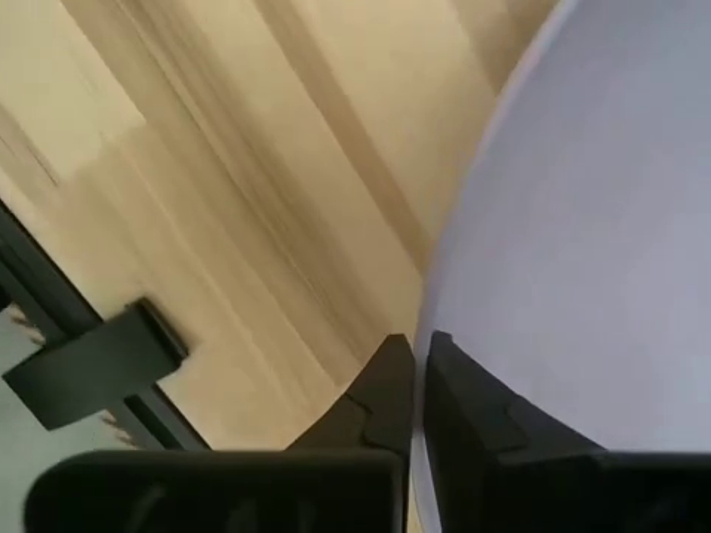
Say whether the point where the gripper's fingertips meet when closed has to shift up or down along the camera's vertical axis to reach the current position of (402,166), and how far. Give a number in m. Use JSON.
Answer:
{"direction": "up", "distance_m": 0.047}

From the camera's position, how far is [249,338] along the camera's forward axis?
156mm

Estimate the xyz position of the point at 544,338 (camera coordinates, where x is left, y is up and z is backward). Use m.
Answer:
(-0.051, -0.019, -0.128)

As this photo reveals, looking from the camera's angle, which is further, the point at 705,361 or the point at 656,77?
the point at 705,361

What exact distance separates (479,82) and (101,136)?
10.7cm

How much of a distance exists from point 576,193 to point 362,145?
0.058 metres

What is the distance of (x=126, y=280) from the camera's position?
0.153 metres

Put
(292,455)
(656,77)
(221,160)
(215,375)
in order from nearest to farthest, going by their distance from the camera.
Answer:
(292,455), (656,77), (221,160), (215,375)

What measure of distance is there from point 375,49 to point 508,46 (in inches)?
1.36

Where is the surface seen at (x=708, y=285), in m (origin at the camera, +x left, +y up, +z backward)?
(-0.101, -0.005, -0.134)

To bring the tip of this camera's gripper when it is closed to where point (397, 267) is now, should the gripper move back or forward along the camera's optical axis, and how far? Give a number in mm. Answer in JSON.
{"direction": "forward", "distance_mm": 36}

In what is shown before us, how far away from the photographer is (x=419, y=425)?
0.299ft

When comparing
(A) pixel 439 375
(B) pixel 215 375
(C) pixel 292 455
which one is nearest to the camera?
(C) pixel 292 455

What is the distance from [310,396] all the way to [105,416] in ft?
0.233

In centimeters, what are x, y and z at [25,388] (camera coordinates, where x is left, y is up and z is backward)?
(10.8, -4.0, -15.9)

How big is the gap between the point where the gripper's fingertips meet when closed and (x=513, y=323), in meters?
0.032

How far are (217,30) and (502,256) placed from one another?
95mm

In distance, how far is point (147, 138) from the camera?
0.453 feet

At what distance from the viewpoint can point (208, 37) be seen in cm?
12.8

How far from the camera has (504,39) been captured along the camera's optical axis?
12.3cm

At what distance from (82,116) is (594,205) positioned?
14.2cm

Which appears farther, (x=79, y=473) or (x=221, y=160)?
(x=221, y=160)

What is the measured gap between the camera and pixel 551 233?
0.392 feet

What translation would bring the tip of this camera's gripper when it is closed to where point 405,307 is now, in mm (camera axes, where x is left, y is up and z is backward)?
(-2, 7, -40)

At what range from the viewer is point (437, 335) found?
0.105 meters

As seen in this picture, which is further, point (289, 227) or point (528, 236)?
point (289, 227)

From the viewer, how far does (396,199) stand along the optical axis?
13.8 centimetres
